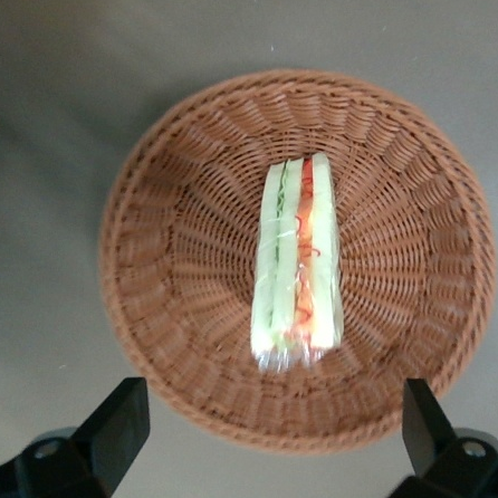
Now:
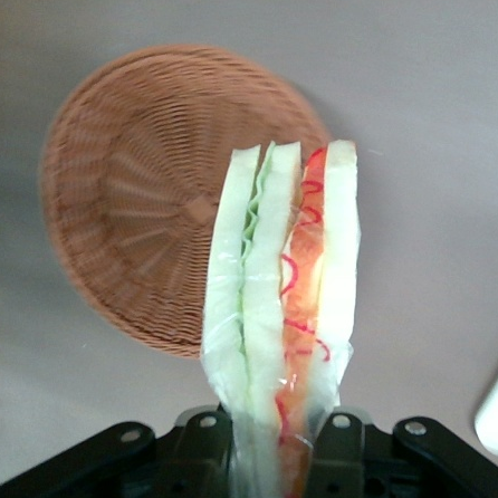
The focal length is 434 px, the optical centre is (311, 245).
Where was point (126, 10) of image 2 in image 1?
[300, 18]
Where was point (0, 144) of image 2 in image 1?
[67, 98]
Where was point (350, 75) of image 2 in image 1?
out of view
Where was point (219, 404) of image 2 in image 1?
on the gripper
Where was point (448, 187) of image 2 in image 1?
out of view
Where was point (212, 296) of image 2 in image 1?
moved
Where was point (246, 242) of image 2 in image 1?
moved
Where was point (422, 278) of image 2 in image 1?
[494, 415]
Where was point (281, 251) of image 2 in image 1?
moved
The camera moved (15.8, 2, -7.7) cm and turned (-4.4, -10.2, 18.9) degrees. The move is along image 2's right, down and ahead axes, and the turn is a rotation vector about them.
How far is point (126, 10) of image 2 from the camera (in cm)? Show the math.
Match in image 1: (300, 18)
Lens distortion: small
Corrected for the turn = (300, 18) rotated by (4.4, 10.2, -18.9) degrees = (296, -21)
Parallax in x = 296 − 126 = 170 px
Pixels from centre = 296 − 311 = -15 px
Depth = (focal length × move right − pixels from centre × move ahead) / parallax = (434 × 15.8 − (-15) × (-7.7)) / 170 = (6857.2 − 115.5) / 170 = 6741.7 / 170 = 39.7 cm
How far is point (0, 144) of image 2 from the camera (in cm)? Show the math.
Match in image 1: (67, 98)
Lens distortion: small
Corrected for the turn = (67, 98) rotated by (4.4, 10.2, -18.9) degrees = (119, 145)
Parallax in x = 119 − 0 = 119 px
Pixels from centre = 119 − 311 = -192 px
Depth = (focal length × move right − pixels from centre × move ahead) / parallax = (434 × 15.8 − (-192) × (-7.7)) / 119 = (6857.2 − 1478.4) / 119 = 5378.8 / 119 = 45.2 cm
